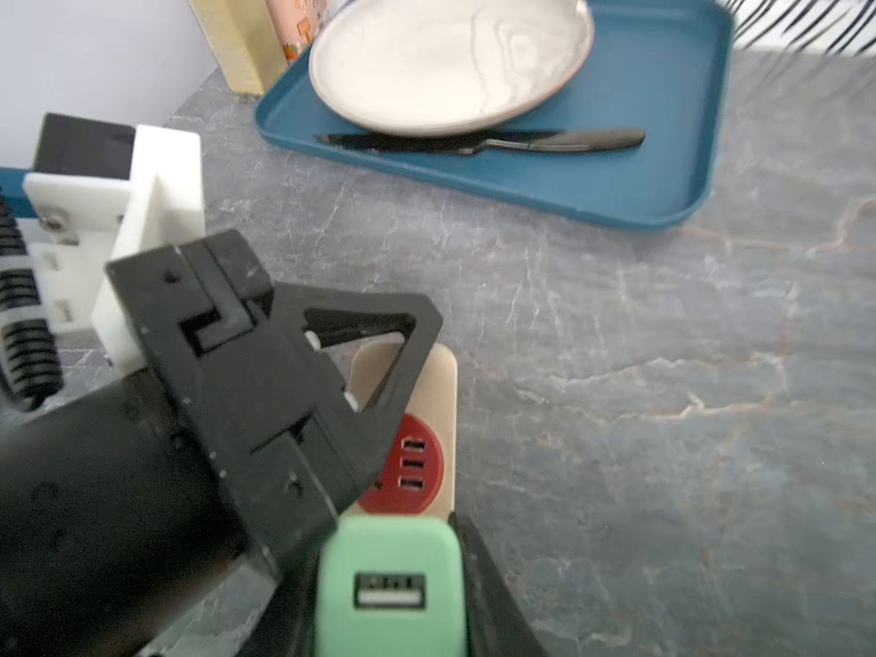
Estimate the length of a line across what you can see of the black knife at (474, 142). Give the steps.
Physical size: about 19.7 cm
Opposite edges: (336, 145), (644, 139)
Size in the image = sqrt((644 - 336)^2 + (145 - 139)^2) = 308 px
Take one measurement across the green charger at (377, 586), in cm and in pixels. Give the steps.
Physical size: about 2.6 cm
Opposite edges: (318, 586), (463, 586)
Size in the image = 463 - 318 = 145 px
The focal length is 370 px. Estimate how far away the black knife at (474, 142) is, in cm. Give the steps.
Depth = focal length * physical size / size in the image = 370 * 19.7 / 308 = 23.7 cm
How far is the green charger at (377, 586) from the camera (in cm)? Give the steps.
Depth = focal length * physical size / size in the image = 370 * 2.6 / 145 = 6.6 cm
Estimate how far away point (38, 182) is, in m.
0.103
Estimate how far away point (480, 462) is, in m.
0.161
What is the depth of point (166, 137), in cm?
12.3
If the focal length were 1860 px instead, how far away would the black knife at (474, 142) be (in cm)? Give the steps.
Depth = focal length * physical size / size in the image = 1860 * 19.7 / 308 = 119.0 cm
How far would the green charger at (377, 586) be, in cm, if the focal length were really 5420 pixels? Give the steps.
Depth = focal length * physical size / size in the image = 5420 * 2.6 / 145 = 97.2 cm
